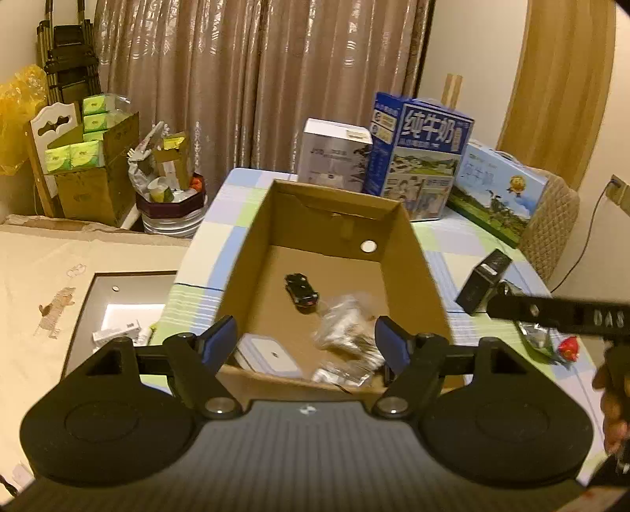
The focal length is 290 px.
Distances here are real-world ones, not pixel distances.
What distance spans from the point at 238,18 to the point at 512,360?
166.3 cm

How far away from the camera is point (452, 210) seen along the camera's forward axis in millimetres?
778

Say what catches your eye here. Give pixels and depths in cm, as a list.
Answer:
- black box [484,282]: 41.4 cm
- silvery packet [343,374]: 32.4 cm
- small black toy car [301,294]: 41.1 cm
- white flat box [268,355]: 29.6 cm
- tray [118,311]: 64.2 cm
- open cardboard box [417,252]: 36.0 cm

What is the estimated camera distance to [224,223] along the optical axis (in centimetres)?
56.1

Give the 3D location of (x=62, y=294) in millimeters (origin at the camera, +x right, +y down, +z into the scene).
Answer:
(-739, 136, 646)

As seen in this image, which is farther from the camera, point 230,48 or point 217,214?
point 230,48

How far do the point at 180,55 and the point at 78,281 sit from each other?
4.163 feet

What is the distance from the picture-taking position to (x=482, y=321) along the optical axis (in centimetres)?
44.1

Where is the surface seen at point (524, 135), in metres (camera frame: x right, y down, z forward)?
(0.687, -0.358, 0.689)

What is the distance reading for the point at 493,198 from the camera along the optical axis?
670 mm

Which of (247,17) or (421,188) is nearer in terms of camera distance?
(421,188)

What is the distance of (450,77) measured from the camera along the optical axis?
3.134 ft

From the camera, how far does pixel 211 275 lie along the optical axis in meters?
0.447

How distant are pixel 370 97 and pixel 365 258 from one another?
1.219 m

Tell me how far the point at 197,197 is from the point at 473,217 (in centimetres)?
99.9

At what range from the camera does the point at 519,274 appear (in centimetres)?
57.1

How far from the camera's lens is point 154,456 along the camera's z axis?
4.0cm

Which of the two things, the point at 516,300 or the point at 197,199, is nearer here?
the point at 516,300
